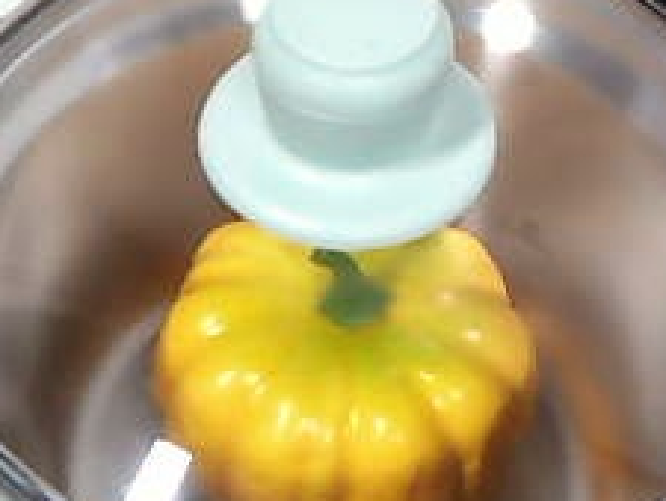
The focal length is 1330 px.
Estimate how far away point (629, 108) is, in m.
0.255
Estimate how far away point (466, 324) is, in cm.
27.1
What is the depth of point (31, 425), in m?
0.262
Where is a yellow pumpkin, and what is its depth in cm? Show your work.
Position in the image: (344, 392)
Edge pixels: (154, 384), (530, 395)
Size in the image = sqrt((530 - 154)^2 + (395 - 384)^2) = 376 px
Physical size ≈ 7.7 cm
Depth = focal length * physical size / size in the image = 1330 * 7.7 / 376 = 27.2 cm
